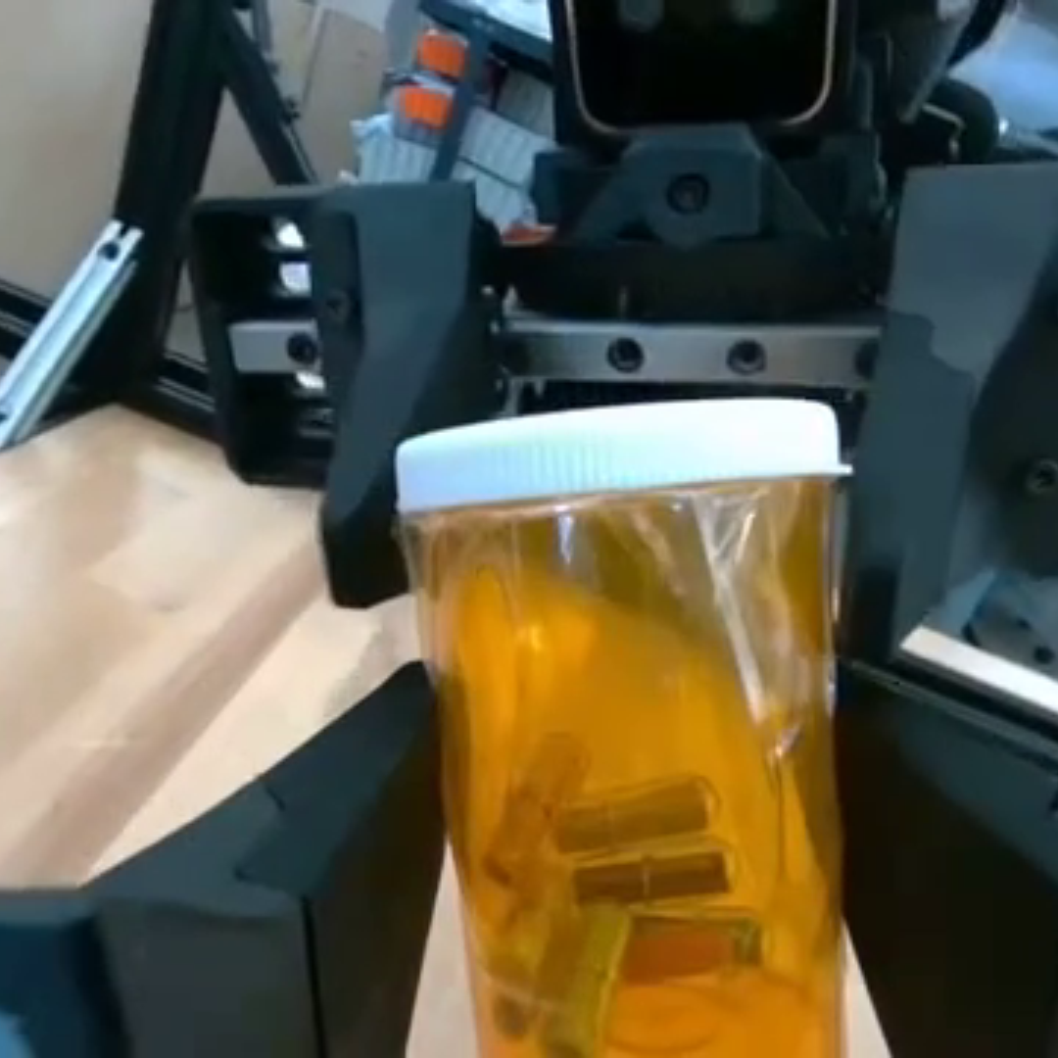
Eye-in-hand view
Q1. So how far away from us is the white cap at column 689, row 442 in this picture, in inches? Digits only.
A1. 3.4

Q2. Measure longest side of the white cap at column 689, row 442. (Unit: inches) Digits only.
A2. 1.7

